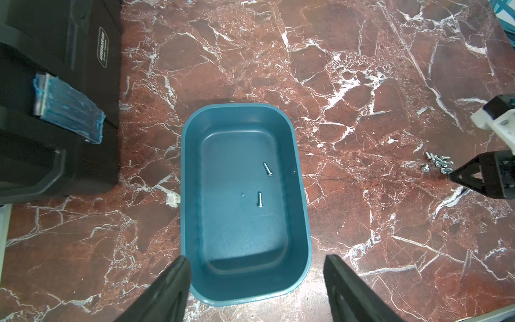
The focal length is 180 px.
depth of the black moulded-plastic toolbox: 17.9 cm.
true width of the storage box: 16.5 cm.
depth to the storage box: 21.9 cm.
